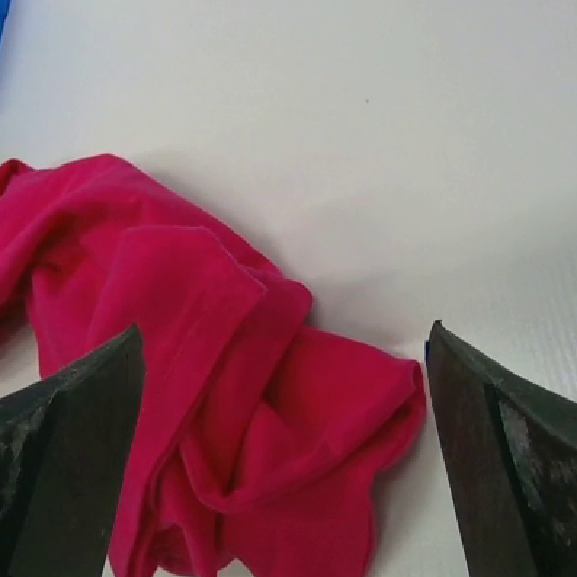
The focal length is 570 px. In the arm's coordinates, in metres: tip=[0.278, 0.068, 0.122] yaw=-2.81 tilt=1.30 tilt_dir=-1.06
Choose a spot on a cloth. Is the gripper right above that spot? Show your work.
Cloth: pixel (272, 419)
Spot straight below the gripper: (441, 396)
Gap right in the image ≈ -0.054 m
Gap up in the image ≈ -0.008 m
Image right, in the arm's axes = (cos(yaw), sin(yaw)) = (cos(-2.81), sin(-2.81)) = (-0.946, -0.326)
Image up, in the arm's axes = (-sin(yaw), cos(yaw)) = (0.326, -0.946)
Move = gap right · image right + gap up · image up = -0.054 · (-0.946, -0.326) + (-0.008) · (0.326, -0.946) = (0.048, 0.025) m
Target = tip + move = (0.278, 0.068) + (0.048, 0.025) = (0.326, 0.093) m
Length of the move = √(0.048² + 0.025²) = 0.054 m
Lined up (within 0.02 m)? 0.054 ≥ 0.02, so no
